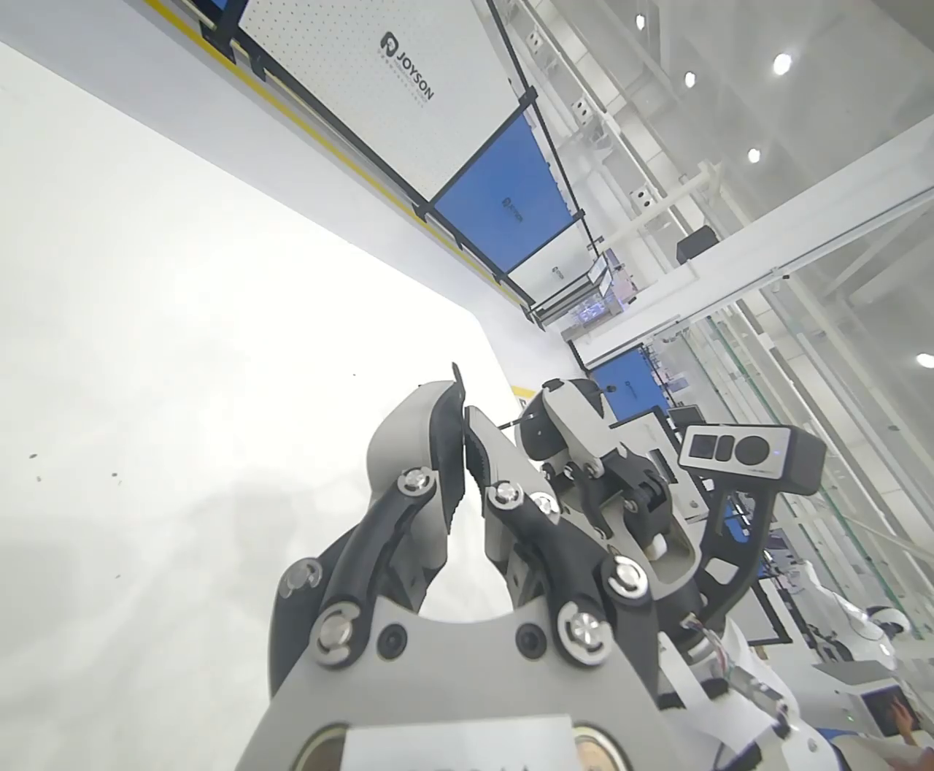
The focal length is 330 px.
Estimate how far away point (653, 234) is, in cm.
384.1
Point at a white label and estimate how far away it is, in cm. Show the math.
Location: (516, 742)
Endpoints: (346, 743), (573, 743)
Apparent size = 573 - 346 = 227 px
Physical size ~ 3.3 cm
Depth = focal length * physical size / apparent size = 330 * 3.3 / 227 = 4.8 cm
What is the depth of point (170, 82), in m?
1.17
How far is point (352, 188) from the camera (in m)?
1.84
